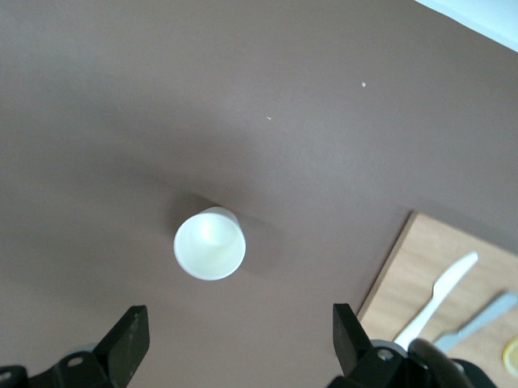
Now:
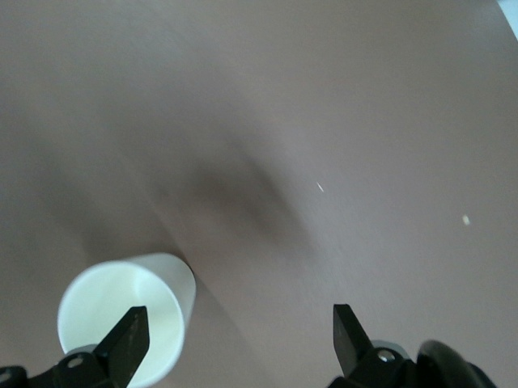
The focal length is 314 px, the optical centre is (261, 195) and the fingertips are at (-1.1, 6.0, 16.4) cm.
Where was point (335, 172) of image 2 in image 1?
[273, 104]
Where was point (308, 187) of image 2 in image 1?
[262, 122]
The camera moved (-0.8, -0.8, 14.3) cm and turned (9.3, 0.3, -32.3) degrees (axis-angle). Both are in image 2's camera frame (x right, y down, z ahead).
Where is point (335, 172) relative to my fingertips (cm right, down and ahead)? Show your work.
Same point in image 1: (273, 104)
Lens distortion: small
With the camera's turn undone = (273, 104) rotated by (-9.3, -0.3, 32.3) degrees = (303, 174)
Shift in x = 303 − 335 = -32 px
Pixels from centre = 303 − 261 = 42 px
Depth = (focal length × move right − pixels from centre × move ahead) / shift = (314 × (-0.8) − 42 × 14.3) / (-32) = (-251.2 − 600.6) / (-32) = -851.8 / (-32) = 26.6 cm
Right of the camera = (x − centre x) × depth / focal length = (335 − 261) × 26.6 / 314 = 6.3 cm
Down from the camera = (y − centre y) × depth / focal length = (172 − 195) × 26.6 / 314 = -1.9 cm
Offset = (right, down, depth) − fingertips = (6.3, -1.9, 26.6) − (-1.1, 6.0, 16.4) = (7.4, -7.9, 10.2) cm
Would the fingertips close on that exact spot? no
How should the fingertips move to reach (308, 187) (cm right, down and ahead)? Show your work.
Same point in image 1: (262, 122)
Lens distortion: small
With the camera's turn undone = (262, 122) rotated by (-9.3, -0.3, 32.3) degrees = (285, 183)
Shift in x = 285 − 308 = -23 px
Pixels from centre = 285 − 261 = 24 px
Depth = (focal length × move right − pixels from centre × move ahead) / shift = (314 × (-0.8) − 24 × 14.3) / (-23) = (-251.2 − 343.2) / (-23) = -594.4 / (-23) = 25.8 cm
Right of the camera = (x − centre x) × depth / focal length = (308 − 261) × 25.8 / 314 = 3.9 cm
Down from the camera = (y − centre y) × depth / focal length = (187 − 195) × 25.8 / 314 = -0.7 cm
Offset = (right, down, depth) − fingertips = (3.9, -0.7, 25.8) − (-1.1, 6.0, 16.4) = (5.0, -6.7, 9.4) cm
Would the fingertips close on that exact spot? no
